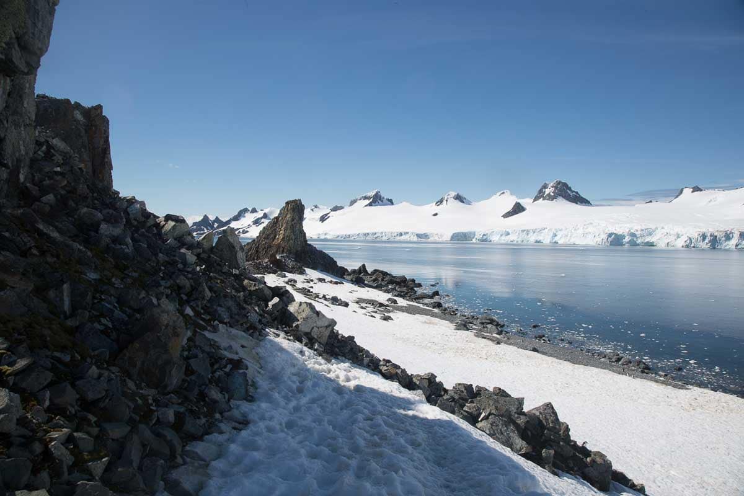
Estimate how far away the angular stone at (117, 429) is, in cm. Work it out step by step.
Edges: (102, 429), (130, 429)
Physical span ~ 32.5 cm
Span in the image = 130 - 102 = 28 px
Focal length ~ 410 px
Depth = focal length * physical span / span in the image = 410 * 32.5 / 28 = 475.9 cm
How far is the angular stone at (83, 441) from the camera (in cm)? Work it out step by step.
Edges: (73, 442), (94, 442)
Physical span ~ 21.4 cm
Span in the image = 94 - 73 = 21 px
Depth = focal length * physical span / span in the image = 410 * 21.4 / 21 = 417.8 cm
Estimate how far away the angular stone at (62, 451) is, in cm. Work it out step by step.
Edges: (49, 443), (72, 464)
Physical span ~ 29.4 cm
Span in the image = sqrt((72 - 49)**2 + (464 - 443)**2) = 31 px
Depth = focal length * physical span / span in the image = 410 * 29.4 / 31 = 388.8 cm
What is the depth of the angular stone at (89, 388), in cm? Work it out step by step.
Edges: (75, 388), (107, 388)
Physical span ~ 37.2 cm
Span in the image = 107 - 75 = 32 px
Depth = focal length * physical span / span in the image = 410 * 37.2 / 32 = 476.6 cm
